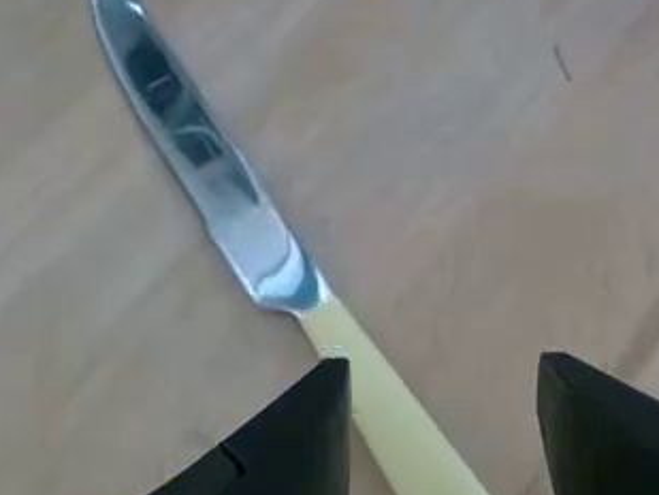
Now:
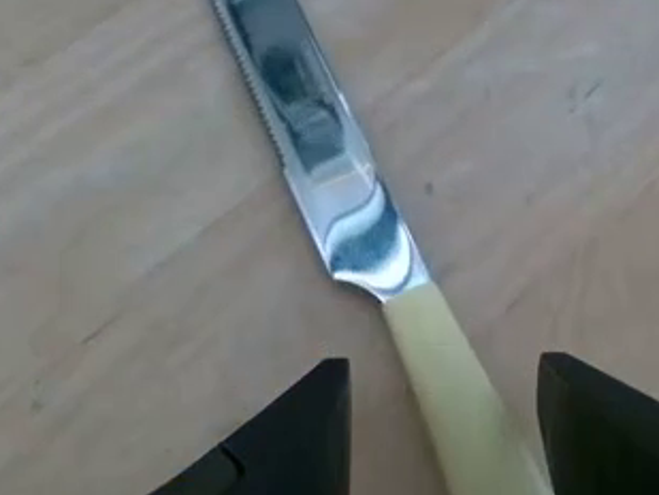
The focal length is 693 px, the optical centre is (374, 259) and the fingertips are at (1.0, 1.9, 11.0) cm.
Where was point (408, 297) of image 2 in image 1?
[320, 313]
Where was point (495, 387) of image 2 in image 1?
[406, 383]
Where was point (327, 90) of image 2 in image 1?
[230, 155]
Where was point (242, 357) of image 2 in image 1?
[197, 384]
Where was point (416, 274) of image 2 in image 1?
[323, 292]
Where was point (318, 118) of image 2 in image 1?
[225, 182]
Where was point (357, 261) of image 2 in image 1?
[276, 290]
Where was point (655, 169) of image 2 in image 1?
[499, 174]
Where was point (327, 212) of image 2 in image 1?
[249, 254]
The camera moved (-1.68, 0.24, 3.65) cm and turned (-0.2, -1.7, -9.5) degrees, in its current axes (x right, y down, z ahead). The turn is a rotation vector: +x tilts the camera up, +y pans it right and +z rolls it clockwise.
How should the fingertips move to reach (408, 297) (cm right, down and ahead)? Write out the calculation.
Same point in image 1: (320, 313)
Lens distortion: small
Corrected for the turn = (320, 313) rotated by (0.2, 1.7, 9.5) degrees = (333, 303)
Shift in x = 333 - 408 = -75 px
Pixels from centre = 333 - 374 = -41 px
Depth = (focal length * move right - pixels from centre * move ahead) / shift = (693 * (-1.68) - (-41) * 3.65) / (-75) = (-1164.24 - (-149.65)) / (-75) = -1014.59 / (-75) = 13.5 cm
Right of the camera = (x - centre x) * depth / focal length = (408 - 374) * 13.5 / 693 = 0.7 cm
Down from the camera = (y - centre y) * depth / focal length = (297 - 259) * 13.5 / 693 = 0.7 cm
Offset = (right, down, depth) - fingertips = (0.7, 0.7, 13.5) - (1.0, 1.9, 11.0) = (-0.3, -1.2, 2.5) cm
If I closed now, would that point be between the fingertips? no
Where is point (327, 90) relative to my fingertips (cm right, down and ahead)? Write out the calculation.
Same point in image 1: (230, 155)
Lens distortion: small
Corrected for the turn = (230, 155) rotated by (0.2, 1.7, 9.5) degrees = (270, 133)
Shift in x = 270 - 327 = -57 px
Pixels from centre = 270 - 374 = -104 px
Depth = (focal length * move right - pixels from centre * move ahead) / shift = (693 * (-1.68) - (-104) * 3.65) / (-57) = (-1164.24 - (-379.6)) / (-57) = -784.64 / (-57) = 13.8 cm
Right of the camera = (x - centre x) * depth / focal length = (327 - 374) * 13.8 / 693 = -0.9 cm
Down from the camera = (y - centre y) * depth / focal length = (90 - 259) * 13.8 / 693 = -3.4 cm
Offset = (right, down, depth) - fingertips = (-0.9, -3.4, 13.8) - (1.0, 1.9, 11.0) = (-1.9, -5.3, 2.8) cm
If I closed now, would that point be between the fingertips? no
